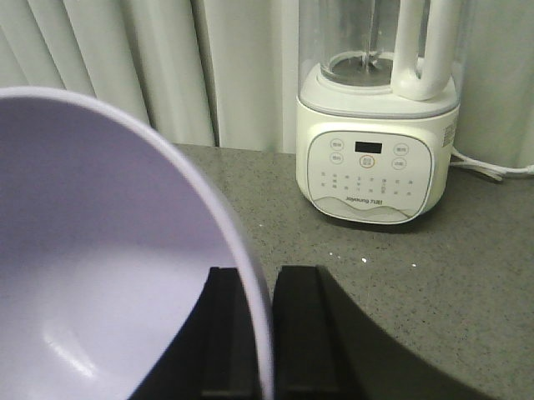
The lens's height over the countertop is 0.379 meters.
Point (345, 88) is 0.182 meters above the countertop.
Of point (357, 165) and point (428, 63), point (357, 165) is lower.
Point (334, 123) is 0.157 meters above the countertop.
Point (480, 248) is 0.000 meters above the countertop.
